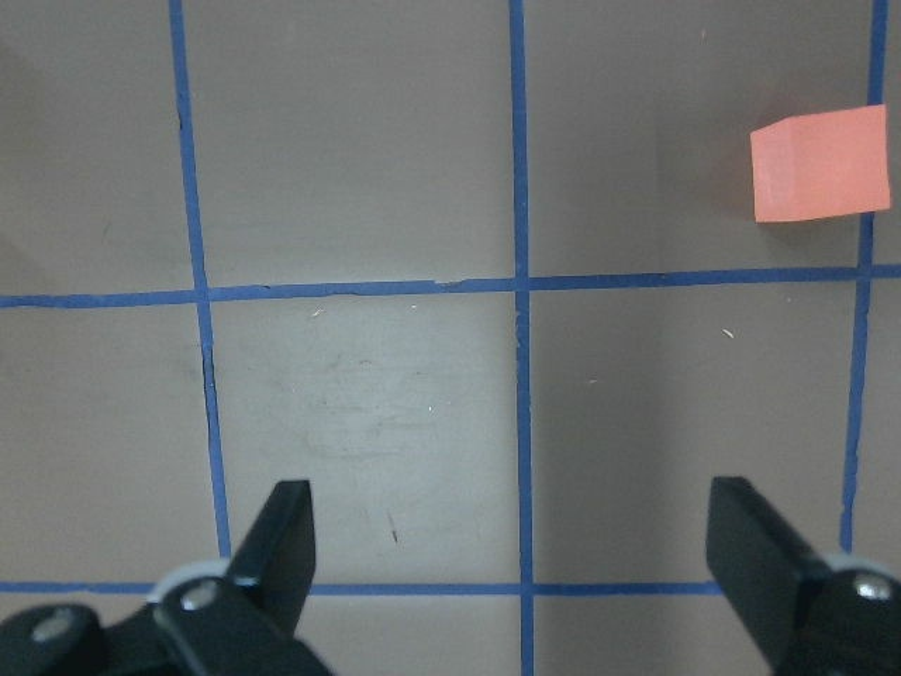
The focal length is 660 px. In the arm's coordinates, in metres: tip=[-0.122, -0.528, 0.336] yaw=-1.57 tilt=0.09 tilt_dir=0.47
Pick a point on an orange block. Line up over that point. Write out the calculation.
Orange block: pixel (821, 165)
Where the gripper would land: (507, 333)
Gap right in the image ~ 0.190 m
Gap up in the image ~ 0.108 m
Image right, in the arm's axes = (cos(yaw), sin(yaw)) = (cos(-1.57), sin(-1.57)) = (0.001, -1.000)
Image up, in the arm's axes = (-sin(yaw), cos(yaw)) = (1.000, 0.001)
Move = gap right * image right + gap up * image up = 0.190 * (0.001, -1.000) + 0.108 * (1.000, 0.001) = (0.108, -0.190) m
Target = tip + move = (-0.122, -0.528) + (0.108, -0.190) = (-0.014, -0.718) m
Distance to move = sqrt(0.108**2 + (-0.190)**2) = 0.219 m
Lined up before the move (within 0.02 m)? 0.219 >= 0.02, so no
